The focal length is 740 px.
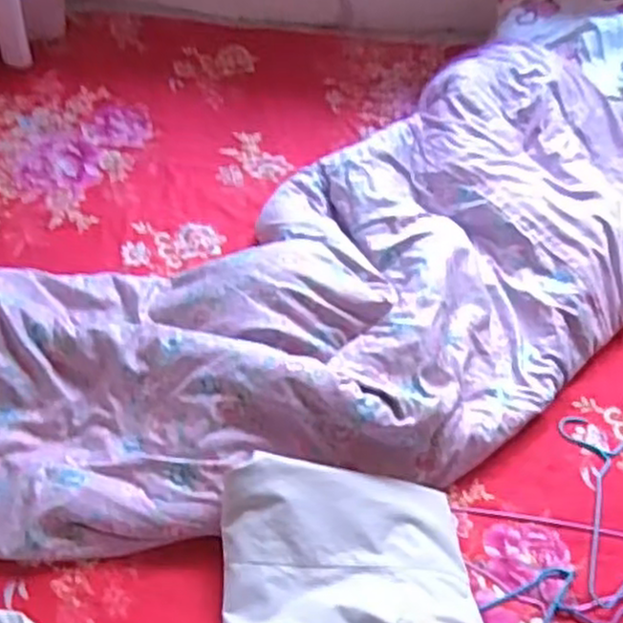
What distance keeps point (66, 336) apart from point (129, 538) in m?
0.302

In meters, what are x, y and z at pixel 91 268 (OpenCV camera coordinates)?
(-0.392, -0.071, 1.330)

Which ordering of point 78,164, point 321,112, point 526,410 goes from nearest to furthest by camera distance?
point 526,410
point 78,164
point 321,112

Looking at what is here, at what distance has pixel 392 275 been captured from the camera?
48.85 inches

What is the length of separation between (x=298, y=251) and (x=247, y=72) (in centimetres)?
70.3

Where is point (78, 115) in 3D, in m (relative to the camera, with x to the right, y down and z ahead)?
(-0.481, -0.395, 1.594)

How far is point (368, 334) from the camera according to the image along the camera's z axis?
1.081 m

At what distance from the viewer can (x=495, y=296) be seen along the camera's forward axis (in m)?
1.240

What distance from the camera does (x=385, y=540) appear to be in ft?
3.064

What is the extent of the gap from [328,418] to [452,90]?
78.3 cm

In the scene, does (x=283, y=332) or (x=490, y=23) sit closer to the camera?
(x=283, y=332)

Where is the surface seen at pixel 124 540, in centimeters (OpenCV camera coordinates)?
(-25.9, 31.7, 98.0)

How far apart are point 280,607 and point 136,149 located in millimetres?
1006

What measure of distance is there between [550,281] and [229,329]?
531mm

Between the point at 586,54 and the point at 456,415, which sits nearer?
the point at 456,415

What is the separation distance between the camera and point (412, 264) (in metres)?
1.215

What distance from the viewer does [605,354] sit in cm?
120.9

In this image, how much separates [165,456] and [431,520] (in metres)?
0.379

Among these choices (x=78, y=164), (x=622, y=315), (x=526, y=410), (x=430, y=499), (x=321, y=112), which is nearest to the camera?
(x=430, y=499)

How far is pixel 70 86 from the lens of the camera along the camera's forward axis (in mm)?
1649

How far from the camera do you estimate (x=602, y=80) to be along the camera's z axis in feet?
4.895

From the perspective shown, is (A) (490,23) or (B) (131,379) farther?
(A) (490,23)

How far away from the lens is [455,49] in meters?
1.743
